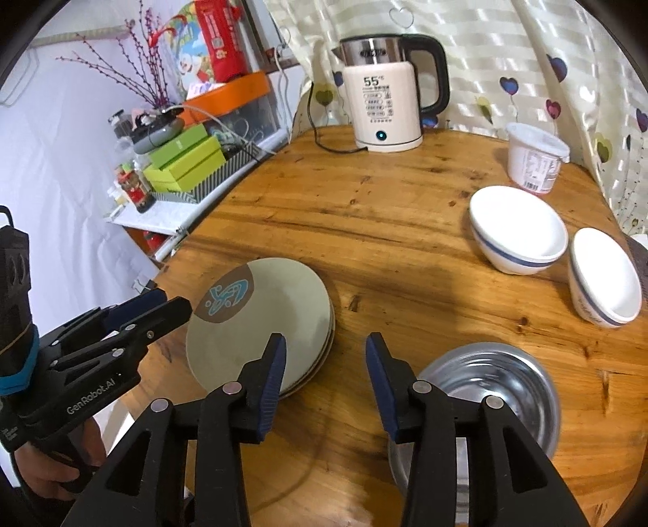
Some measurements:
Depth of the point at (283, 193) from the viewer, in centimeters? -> I'd say 40.6 cm.
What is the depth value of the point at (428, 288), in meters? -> Roughly 0.231 m from the viewpoint.
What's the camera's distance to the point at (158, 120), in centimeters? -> I'd estimate 41.9 cm.
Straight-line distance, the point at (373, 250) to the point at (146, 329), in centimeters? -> ~23.6 cm
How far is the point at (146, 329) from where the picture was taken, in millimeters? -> The depth is 118 mm.
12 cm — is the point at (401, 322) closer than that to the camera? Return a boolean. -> false
